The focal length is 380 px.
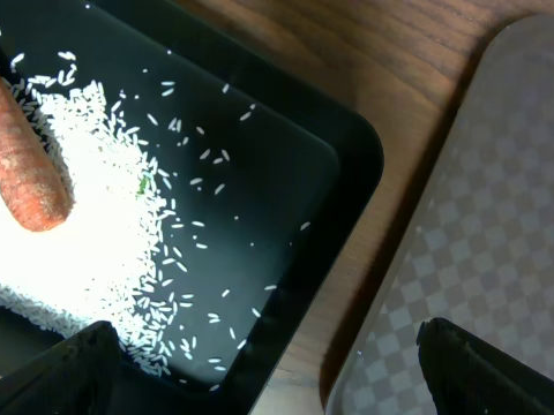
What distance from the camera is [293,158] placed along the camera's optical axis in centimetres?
21.8

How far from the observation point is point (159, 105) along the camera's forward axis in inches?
8.15

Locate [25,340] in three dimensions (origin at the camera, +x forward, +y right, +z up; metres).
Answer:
(0.189, -0.130, -0.069)

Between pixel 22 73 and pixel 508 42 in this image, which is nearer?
pixel 22 73

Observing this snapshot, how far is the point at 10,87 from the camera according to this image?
196mm

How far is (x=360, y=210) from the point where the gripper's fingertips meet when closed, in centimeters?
10.3

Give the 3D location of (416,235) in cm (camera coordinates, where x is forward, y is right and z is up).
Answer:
(23.0, 8.4, -1.7)

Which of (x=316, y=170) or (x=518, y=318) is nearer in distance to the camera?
(x=316, y=170)

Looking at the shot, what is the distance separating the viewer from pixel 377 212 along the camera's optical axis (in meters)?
0.229

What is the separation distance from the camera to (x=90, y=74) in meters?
0.202

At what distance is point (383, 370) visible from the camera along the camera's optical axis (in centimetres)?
23.0

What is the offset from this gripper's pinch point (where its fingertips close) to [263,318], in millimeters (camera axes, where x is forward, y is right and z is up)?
(122, -4, -31)

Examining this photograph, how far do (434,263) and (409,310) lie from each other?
1.30 inches

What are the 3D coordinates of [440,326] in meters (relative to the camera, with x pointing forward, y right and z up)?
(0.088, 0.038, -0.028)

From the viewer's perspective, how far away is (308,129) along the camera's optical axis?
217mm

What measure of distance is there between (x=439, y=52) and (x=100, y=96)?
0.201 meters

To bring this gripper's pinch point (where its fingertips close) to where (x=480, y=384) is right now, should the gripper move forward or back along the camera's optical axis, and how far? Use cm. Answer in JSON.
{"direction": "back", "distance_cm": 2.3}

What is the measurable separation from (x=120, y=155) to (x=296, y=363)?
6.25 inches

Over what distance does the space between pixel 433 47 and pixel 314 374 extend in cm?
21.2

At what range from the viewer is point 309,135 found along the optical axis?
0.718 feet

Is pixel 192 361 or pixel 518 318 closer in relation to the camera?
pixel 192 361

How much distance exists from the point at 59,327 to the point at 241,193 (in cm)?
12.6

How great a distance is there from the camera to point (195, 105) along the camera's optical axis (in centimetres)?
21.0

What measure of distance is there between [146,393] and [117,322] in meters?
0.042

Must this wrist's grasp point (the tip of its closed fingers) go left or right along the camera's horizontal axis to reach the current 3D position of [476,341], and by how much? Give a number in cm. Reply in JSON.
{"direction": "right", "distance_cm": 4.5}
